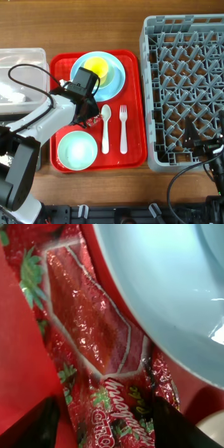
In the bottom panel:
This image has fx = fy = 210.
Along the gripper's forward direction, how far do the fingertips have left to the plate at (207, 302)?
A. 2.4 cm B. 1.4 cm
A. 2.4 cm
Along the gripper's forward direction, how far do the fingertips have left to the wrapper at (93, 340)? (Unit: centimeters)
0.6 cm
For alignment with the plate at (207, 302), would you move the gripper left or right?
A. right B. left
A. right
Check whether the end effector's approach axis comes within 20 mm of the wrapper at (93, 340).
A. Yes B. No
B. No
